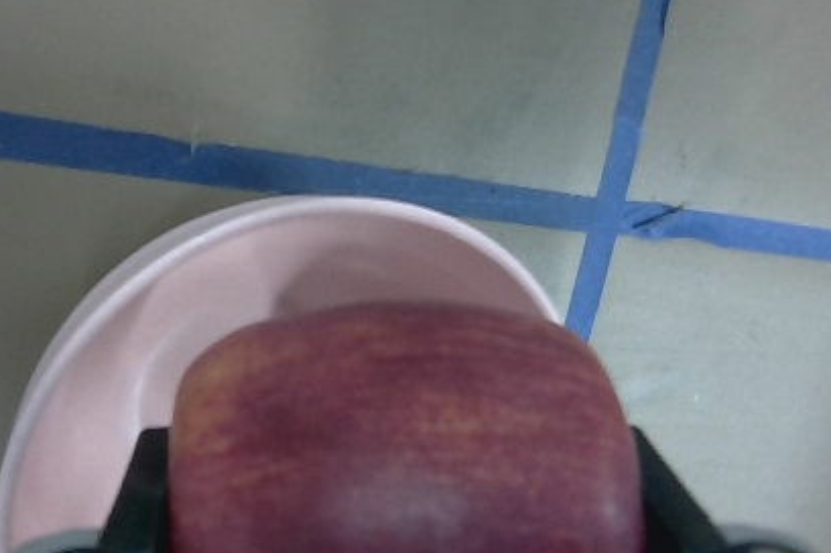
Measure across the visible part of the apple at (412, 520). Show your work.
Real size ≈ 6.1 cm
Endpoints: (171, 520), (641, 520)
Size in pixels = 641 − 171 = 470 px
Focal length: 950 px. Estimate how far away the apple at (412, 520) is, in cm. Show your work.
Depth = focal length × real size ÷ size in pixels = 950 × 6.1 ÷ 470 = 12.3 cm
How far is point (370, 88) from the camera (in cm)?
22.8
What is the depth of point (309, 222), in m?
0.216
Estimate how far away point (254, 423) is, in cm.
12.4
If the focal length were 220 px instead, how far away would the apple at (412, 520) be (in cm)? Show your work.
Depth = focal length × real size ÷ size in pixels = 220 × 6.1 ÷ 470 = 2.9 cm
